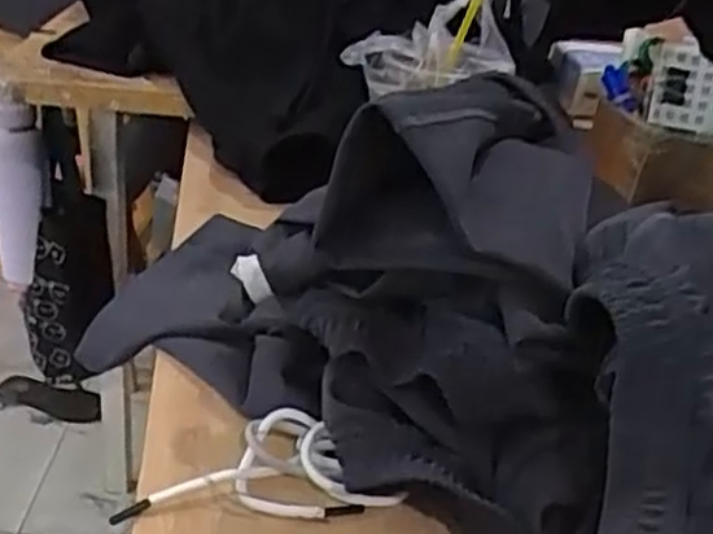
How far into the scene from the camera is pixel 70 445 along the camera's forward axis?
1.731 meters

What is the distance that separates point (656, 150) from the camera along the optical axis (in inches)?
34.18

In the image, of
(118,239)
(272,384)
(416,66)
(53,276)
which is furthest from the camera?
(118,239)

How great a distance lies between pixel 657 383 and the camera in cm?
41.9

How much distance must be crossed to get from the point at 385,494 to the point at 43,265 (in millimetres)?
850

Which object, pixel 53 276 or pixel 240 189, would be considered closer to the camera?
pixel 240 189

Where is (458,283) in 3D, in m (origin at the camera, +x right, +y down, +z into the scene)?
(0.053, 0.009, 0.490)

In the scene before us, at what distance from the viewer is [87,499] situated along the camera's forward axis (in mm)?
1584

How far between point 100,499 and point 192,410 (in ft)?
3.593

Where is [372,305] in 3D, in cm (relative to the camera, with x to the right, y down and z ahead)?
(0.9, 2.1, 51.6)

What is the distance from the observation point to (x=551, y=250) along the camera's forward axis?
19.59 inches

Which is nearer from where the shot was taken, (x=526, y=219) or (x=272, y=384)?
(x=526, y=219)

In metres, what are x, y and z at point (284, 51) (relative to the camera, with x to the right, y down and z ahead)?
(-0.078, -0.230, 1.005)

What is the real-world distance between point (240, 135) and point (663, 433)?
0.610 meters

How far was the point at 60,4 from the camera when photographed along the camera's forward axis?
1370mm

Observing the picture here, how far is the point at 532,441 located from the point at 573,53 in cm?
69.7

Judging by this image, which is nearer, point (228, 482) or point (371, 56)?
point (228, 482)

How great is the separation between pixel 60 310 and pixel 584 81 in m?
0.727

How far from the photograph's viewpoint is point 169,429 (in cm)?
55.9

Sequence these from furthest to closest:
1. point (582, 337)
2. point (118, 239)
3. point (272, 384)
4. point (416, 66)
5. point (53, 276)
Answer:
point (118, 239), point (53, 276), point (416, 66), point (272, 384), point (582, 337)

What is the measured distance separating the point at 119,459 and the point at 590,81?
1.101 meters

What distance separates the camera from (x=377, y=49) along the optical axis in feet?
2.706

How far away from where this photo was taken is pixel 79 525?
1.513 metres
